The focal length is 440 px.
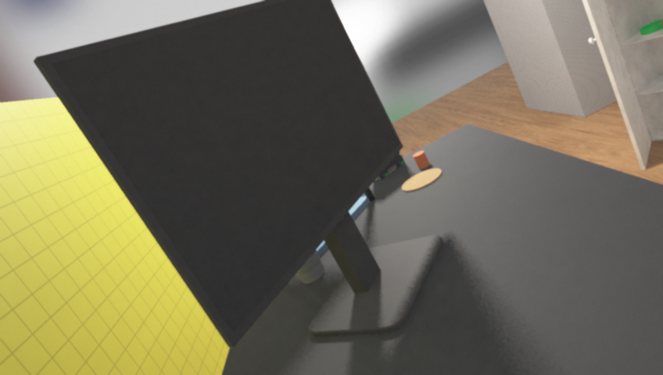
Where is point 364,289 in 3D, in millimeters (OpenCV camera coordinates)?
(50, 155, 671)

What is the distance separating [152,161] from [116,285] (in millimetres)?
715

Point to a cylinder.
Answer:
(421, 159)

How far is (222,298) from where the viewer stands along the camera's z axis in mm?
462

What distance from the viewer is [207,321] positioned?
1342mm

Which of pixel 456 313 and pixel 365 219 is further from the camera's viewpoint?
pixel 365 219

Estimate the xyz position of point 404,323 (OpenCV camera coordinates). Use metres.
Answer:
(0.094, 0.175, 0.569)

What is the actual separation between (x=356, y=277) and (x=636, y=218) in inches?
14.59

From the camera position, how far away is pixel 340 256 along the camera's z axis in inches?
26.07

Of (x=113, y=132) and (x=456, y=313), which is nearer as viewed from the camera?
(x=113, y=132)

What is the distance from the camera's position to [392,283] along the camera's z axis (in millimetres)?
658

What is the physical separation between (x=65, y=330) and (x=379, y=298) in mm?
603

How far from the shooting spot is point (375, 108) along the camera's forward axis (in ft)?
2.663

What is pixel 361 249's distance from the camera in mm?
687

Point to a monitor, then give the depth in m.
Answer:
(249, 158), 0.540 m

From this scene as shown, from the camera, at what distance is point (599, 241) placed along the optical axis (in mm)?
529

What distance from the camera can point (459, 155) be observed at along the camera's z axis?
3.470 ft

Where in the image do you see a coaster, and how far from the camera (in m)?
[421, 180], 1.022 m

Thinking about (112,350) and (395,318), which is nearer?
(395,318)

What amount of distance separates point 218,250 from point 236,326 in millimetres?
82
